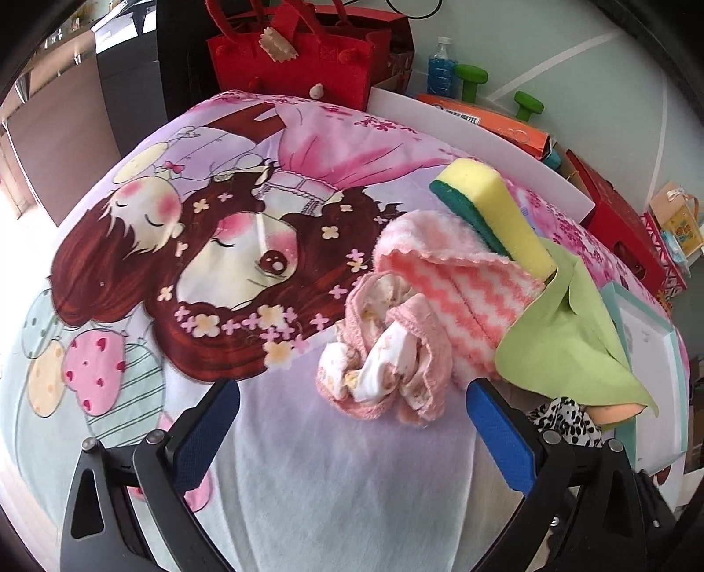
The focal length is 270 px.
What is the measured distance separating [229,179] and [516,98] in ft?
2.042

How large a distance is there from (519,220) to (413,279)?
7.8 centimetres

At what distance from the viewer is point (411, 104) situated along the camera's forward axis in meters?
0.312

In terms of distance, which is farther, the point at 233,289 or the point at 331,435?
the point at 233,289

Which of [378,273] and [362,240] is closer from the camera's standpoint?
[378,273]

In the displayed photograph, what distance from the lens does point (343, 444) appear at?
0.126 meters

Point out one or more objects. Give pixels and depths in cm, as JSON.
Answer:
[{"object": "printed cartoon sheet", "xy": [176, 246], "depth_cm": 16.6}, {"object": "crumpled pink cloth", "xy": [387, 352], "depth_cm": 9.9}, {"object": "yellow-green sponge", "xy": [493, 207], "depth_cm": 13.1}, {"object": "green cloth", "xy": [567, 334], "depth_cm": 13.4}, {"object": "pink zigzag towel", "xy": [457, 290], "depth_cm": 15.6}]

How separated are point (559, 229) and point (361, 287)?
320 mm

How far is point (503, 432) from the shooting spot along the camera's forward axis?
0.073 meters

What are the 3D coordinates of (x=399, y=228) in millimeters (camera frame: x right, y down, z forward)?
(27, -40, 143)

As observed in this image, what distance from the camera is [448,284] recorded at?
0.155 m

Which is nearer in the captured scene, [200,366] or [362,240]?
[200,366]

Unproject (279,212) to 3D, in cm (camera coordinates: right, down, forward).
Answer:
(-5.4, -6.9, 19.2)

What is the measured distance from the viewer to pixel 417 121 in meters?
0.330

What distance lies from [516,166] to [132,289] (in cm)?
47.9

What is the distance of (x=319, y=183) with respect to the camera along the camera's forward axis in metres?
0.219

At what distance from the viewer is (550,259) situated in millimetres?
143

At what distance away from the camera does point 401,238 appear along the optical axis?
138 mm
